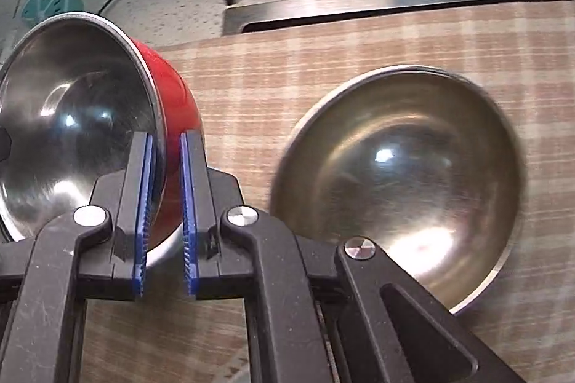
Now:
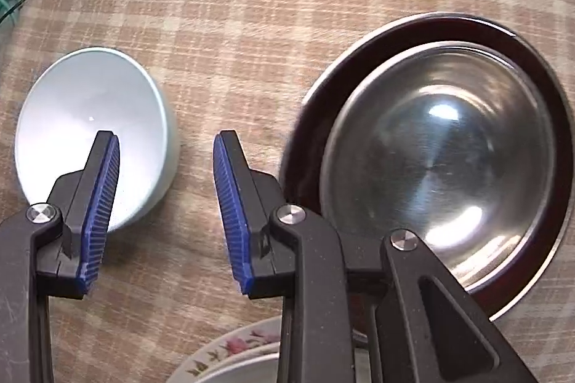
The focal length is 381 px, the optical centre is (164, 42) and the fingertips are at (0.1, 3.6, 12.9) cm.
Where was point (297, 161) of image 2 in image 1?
[288, 196]
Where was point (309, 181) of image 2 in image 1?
[298, 213]
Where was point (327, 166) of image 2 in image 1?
[313, 199]
